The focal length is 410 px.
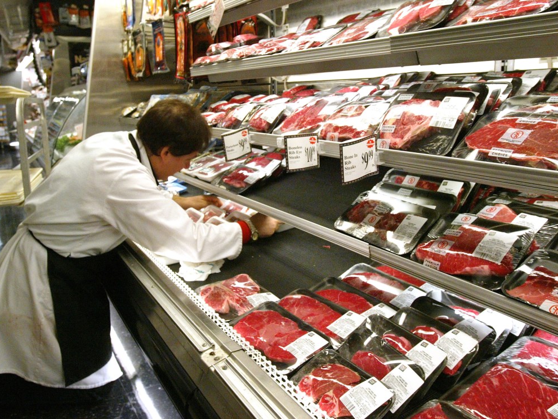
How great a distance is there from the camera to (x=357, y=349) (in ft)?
4.73

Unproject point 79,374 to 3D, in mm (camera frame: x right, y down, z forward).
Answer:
(-1071, 885, 2237)

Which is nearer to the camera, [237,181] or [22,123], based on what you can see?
[237,181]

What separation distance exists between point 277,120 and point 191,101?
53.6 inches

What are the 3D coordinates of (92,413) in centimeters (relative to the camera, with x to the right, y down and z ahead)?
(-104, 113, 232)

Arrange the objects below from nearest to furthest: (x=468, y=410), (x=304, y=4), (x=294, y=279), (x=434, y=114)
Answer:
(x=468, y=410) → (x=434, y=114) → (x=294, y=279) → (x=304, y=4)

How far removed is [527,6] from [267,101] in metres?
1.56

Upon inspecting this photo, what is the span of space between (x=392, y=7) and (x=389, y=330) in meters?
1.70

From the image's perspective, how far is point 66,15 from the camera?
6.00m

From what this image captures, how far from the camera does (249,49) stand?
2214mm

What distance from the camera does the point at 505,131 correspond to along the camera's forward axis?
120cm

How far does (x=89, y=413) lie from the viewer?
232cm

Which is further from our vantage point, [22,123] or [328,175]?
[22,123]

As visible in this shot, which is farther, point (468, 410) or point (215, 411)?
point (215, 411)

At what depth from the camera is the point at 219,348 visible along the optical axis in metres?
1.50

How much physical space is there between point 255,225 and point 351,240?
0.98 meters

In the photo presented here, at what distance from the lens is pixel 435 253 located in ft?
4.33

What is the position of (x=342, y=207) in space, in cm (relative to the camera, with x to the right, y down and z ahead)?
(29, -1, 184)

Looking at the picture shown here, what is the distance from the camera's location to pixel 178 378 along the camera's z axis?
1789 mm

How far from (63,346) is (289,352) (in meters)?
1.37

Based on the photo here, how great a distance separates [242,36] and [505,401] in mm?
2381

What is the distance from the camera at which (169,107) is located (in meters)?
2.01

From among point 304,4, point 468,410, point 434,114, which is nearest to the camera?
point 468,410
